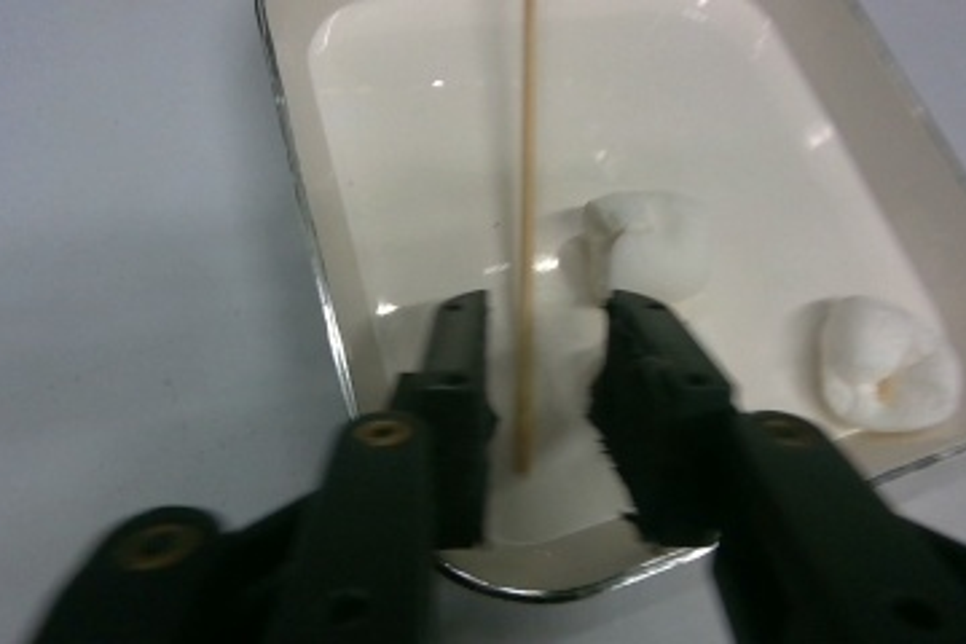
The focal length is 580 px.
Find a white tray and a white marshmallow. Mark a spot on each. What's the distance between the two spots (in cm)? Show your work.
White tray: pixel (733, 100), depth ~ 15.8 cm
White marshmallow: pixel (889, 363), depth ~ 12.0 cm
Gap in the image plane ~ 7.1 cm
Depth gap = 15.8 - 12.0 = 3.8 cm
Distance = sqrt(gap in the image plane**2 + depth gap**2) = sqrt(7.1**2 + 3.8**2) = 8.1 cm
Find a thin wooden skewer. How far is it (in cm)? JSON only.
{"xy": [524, 430], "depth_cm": 11.5}
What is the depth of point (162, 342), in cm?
11.0
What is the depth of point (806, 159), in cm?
15.5
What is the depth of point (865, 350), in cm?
12.1
